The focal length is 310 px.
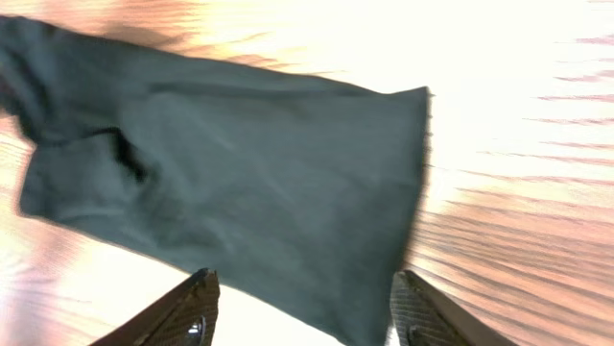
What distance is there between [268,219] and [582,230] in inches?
7.18

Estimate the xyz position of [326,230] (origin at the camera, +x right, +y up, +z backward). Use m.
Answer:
(0.015, -0.040, -0.212)

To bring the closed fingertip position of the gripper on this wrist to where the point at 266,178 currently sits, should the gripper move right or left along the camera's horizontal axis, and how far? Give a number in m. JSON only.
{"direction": "left", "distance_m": 0.027}

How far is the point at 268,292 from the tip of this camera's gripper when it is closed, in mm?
153

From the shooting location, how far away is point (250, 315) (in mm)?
247

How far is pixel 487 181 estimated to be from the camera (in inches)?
6.63

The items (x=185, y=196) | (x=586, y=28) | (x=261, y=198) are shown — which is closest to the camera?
(x=586, y=28)

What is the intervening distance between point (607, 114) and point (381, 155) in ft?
0.351

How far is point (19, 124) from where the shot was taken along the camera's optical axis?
1.084ft

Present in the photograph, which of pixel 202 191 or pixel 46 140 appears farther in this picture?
pixel 46 140

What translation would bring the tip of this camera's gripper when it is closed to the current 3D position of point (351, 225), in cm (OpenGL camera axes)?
(3.1, 0.0, -10.9)

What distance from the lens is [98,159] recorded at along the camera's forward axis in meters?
0.279

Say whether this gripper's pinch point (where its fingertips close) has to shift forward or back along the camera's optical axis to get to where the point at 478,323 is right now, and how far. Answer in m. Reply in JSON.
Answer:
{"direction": "back", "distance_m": 0.034}

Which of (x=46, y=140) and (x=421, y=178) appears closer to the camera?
(x=421, y=178)

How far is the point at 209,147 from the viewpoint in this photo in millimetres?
235

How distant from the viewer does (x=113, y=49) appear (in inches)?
10.67

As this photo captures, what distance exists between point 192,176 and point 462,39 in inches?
8.12

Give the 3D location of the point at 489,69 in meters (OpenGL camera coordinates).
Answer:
(0.098, 0.054, -0.163)

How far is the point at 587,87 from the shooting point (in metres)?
0.147

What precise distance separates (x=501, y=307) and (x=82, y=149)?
1.169ft

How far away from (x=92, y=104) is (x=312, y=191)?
0.746ft

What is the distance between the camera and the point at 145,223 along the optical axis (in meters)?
0.264

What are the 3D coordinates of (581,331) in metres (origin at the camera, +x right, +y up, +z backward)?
(0.141, -0.081, -0.157)

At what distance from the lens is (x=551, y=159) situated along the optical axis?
0.509 feet

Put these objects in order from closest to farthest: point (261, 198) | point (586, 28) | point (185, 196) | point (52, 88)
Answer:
point (586, 28)
point (261, 198)
point (185, 196)
point (52, 88)

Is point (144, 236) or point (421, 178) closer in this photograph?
point (421, 178)

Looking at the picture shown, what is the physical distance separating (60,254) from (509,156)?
451 mm
